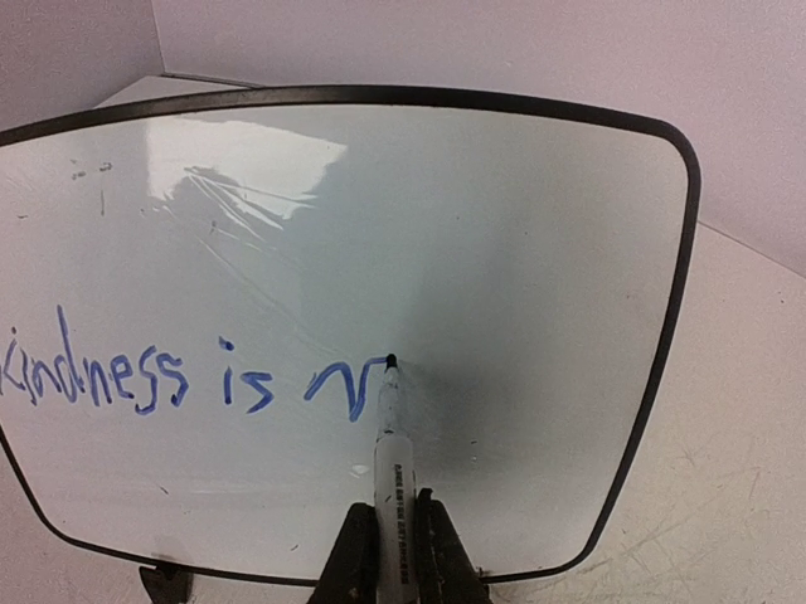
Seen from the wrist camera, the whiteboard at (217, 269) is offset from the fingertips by 2 inches left.
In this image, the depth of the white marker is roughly 4 inches.
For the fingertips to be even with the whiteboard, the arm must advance 2 inches.
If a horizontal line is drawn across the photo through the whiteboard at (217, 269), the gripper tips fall below it.
